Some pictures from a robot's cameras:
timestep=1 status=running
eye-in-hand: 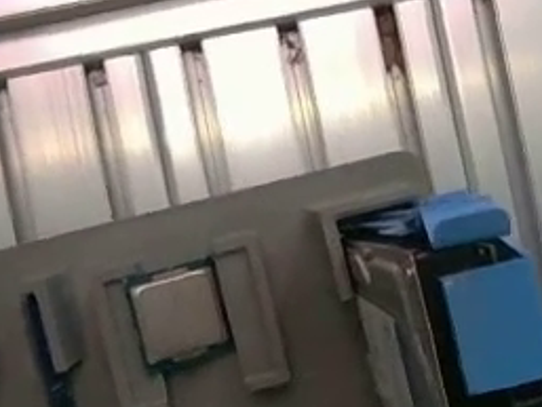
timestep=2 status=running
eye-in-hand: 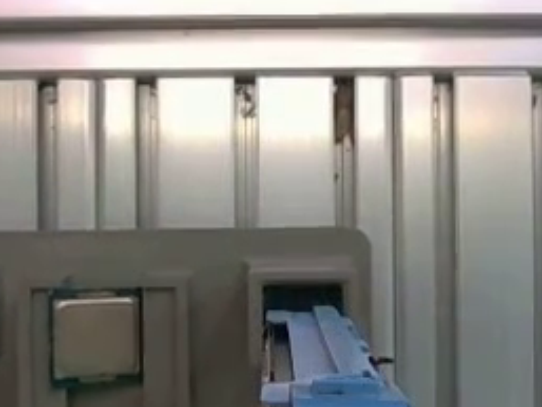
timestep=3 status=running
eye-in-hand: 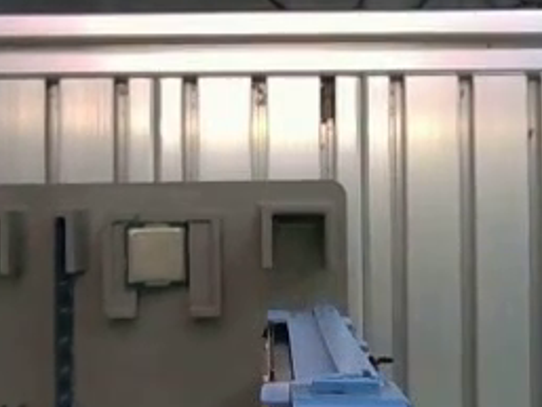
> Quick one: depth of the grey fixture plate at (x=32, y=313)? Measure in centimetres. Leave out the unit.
47.3
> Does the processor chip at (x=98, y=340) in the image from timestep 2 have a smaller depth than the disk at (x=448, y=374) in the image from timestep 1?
No
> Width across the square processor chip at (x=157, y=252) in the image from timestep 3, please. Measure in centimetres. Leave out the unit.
3.3
